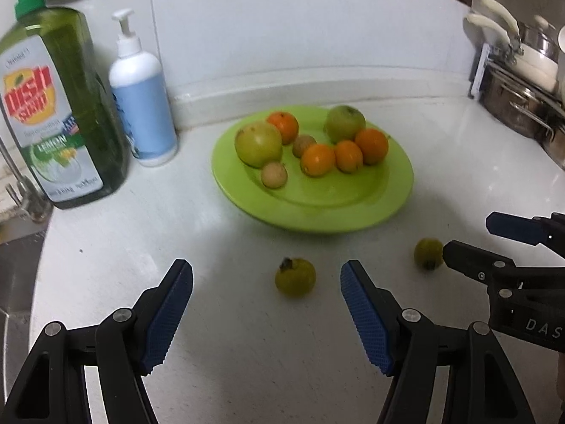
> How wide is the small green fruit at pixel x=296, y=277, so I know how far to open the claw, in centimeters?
Roughly 2.8 centimeters.
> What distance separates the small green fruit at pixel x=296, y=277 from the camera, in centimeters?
16.7 centimeters, roughly.
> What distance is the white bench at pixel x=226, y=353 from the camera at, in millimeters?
The white bench at pixel x=226, y=353 sits about 151 millimeters away.
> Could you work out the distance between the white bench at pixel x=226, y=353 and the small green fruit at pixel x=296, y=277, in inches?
approx 2.8 inches
